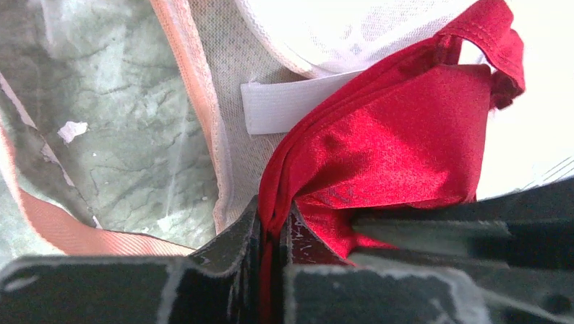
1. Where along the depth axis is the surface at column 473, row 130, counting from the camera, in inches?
It's about 5.0 inches away.
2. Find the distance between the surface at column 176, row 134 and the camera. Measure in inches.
Somewhere near 4.8 inches.
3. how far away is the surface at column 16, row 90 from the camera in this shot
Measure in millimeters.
89 millimeters, roughly.
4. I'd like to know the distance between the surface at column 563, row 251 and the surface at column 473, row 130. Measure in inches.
About 2.4 inches apart.
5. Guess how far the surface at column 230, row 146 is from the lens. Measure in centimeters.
The camera is 13.7 centimeters from the surface at column 230, row 146.
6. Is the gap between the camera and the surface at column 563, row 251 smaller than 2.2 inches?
No.
